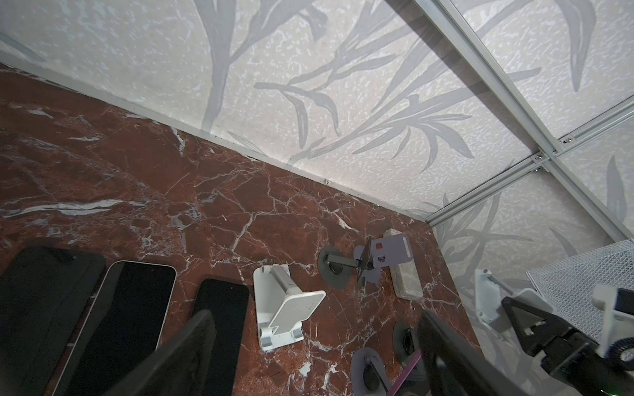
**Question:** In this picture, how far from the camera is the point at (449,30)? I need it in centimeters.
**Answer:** Approx. 34.9 cm.

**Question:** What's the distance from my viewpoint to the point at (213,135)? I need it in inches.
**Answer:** Approx. 19.0 in.

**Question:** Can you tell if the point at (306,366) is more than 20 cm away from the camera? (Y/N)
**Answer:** Y.

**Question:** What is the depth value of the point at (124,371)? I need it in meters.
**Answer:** Approx. 0.229 m.

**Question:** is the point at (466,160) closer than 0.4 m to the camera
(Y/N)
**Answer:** N.

